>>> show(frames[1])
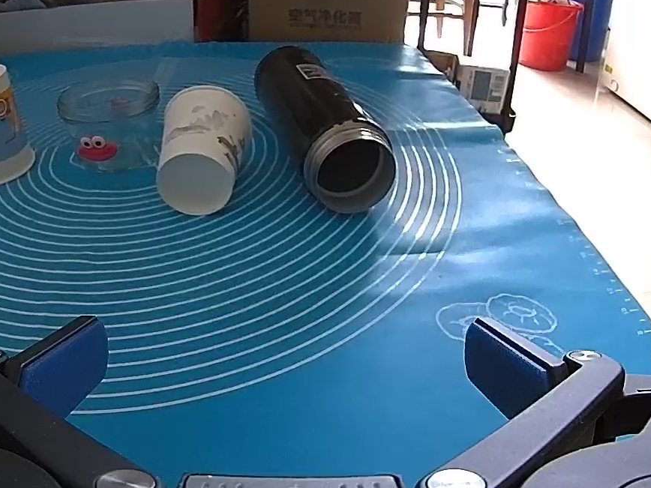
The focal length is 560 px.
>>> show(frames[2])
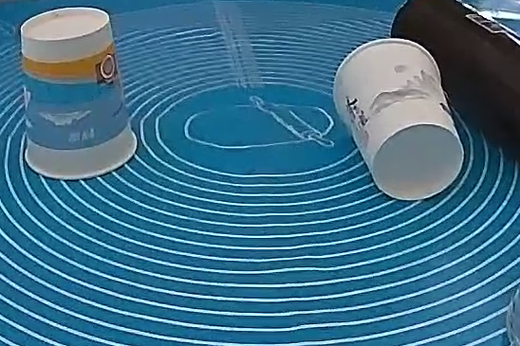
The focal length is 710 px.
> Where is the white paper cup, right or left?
right
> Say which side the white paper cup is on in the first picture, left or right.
left
